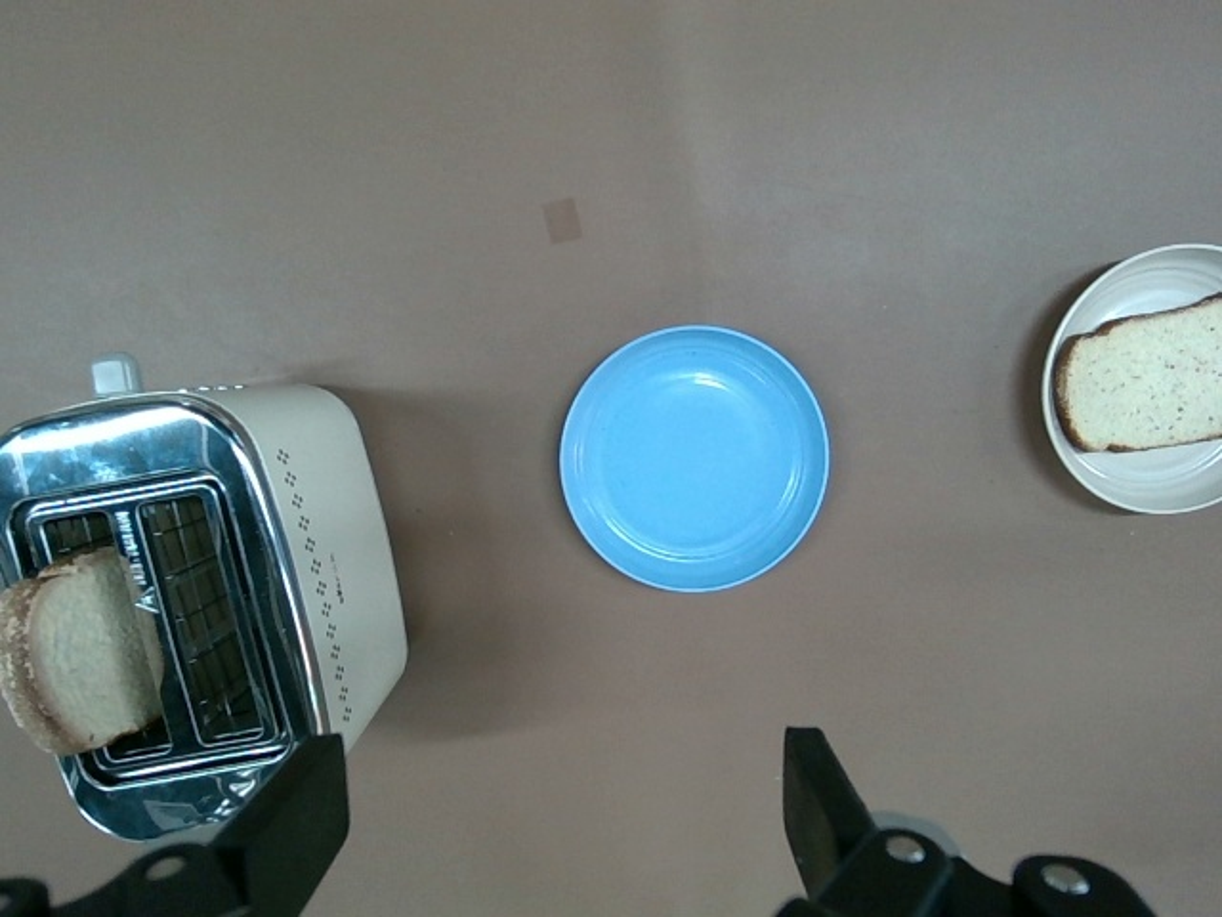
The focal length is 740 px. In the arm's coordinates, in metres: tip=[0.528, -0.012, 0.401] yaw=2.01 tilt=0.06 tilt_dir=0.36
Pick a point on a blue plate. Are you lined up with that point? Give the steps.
Blue plate: at (694, 444)
Where the gripper would land: (606, 468)
Gap right in the image ≈ 0.067 m
Gap up in the image ≈ 0.017 m
Image right, in the arm's axes = (cos(yaw), sin(yaw)) = (cos(2.01), sin(2.01)) = (-0.425, 0.905)
Image up, in the arm's axes = (-sin(yaw), cos(yaw)) = (-0.905, -0.425)
Move = gap right × image right + gap up × image up = 0.067 × (-0.425, 0.905) + 0.017 × (-0.905, -0.425) = (-0.044, 0.053) m
New position = tip + move = (0.528, -0.012) + (-0.044, 0.053) = (0.484, 0.041) m
Length of the move = √((-0.044)² + 0.053²) = 0.069 m
Lined up (within 0.02 m)? 0.069 ≥ 0.02, so no
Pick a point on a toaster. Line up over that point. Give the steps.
Toaster: at (231, 491)
Where the gripper would land: (606, 468)
Gap right in the image ≈ -0.193 m
Gap up in the image ≈ 0.017 m (measured in the arm's xy plane; from this camera angle, the point appears below the landing spot)
Image right, in the arm's axes = (cos(yaw), sin(yaw)) = (cos(2.01), sin(2.01)) = (-0.425, 0.905)
Image up, in the arm's axes = (-sin(yaw), cos(yaw)) = (-0.905, -0.425)
Move = gap right × image right + gap up × image up = -0.193 × (-0.425, 0.905) + 0.017 × (-0.905, -0.425) = (0.067, -0.182) m
New position = tip + move = (0.528, -0.012) + (0.067, -0.182) = (0.595, -0.194) m
Length of the move = √(0.067² + (-0.182)²) = 0.194 m
Lined up before the move (within 0.02 m)? 0.194 ≥ 0.02, so no
